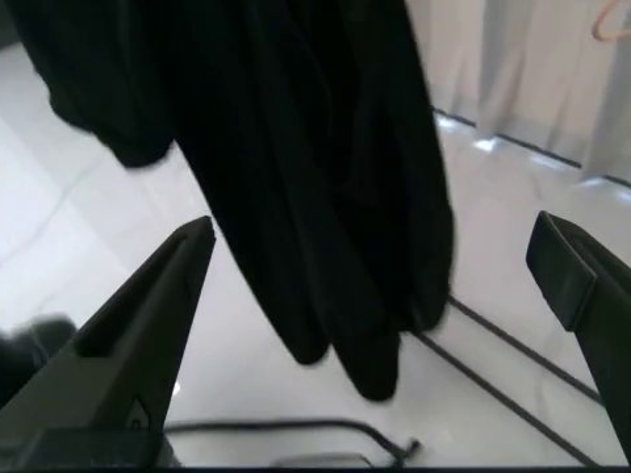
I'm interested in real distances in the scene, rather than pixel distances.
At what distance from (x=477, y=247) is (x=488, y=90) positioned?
1.730 feet

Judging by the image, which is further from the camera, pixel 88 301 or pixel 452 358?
pixel 88 301

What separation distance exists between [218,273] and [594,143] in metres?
1.21

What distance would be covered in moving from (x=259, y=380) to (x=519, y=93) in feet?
3.96

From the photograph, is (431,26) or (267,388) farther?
(431,26)

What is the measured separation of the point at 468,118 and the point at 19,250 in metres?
1.75

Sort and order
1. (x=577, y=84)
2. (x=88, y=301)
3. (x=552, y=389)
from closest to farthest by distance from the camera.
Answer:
(x=552, y=389) < (x=577, y=84) < (x=88, y=301)

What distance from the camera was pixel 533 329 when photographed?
107.2cm

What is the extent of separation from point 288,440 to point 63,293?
0.93 meters

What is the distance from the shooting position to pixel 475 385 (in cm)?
100.7

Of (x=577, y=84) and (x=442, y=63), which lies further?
(x=442, y=63)

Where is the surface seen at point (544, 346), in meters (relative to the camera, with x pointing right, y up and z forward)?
(0.587, -0.280, 1.038)

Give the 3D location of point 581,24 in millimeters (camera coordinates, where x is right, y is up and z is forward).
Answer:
(681, 543, 1026)

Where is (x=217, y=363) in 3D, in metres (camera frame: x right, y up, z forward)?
(-0.260, -0.343, 1.158)

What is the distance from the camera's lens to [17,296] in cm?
147.0

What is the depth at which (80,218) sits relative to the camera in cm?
165.9

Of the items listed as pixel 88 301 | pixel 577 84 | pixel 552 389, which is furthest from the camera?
pixel 88 301

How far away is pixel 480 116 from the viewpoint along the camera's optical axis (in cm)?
146.7

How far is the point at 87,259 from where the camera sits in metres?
1.51

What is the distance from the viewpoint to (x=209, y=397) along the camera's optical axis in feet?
3.62

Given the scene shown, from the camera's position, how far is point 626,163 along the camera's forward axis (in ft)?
4.04

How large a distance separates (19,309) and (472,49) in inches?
66.35

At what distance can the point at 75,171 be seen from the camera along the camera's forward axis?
6.112 feet
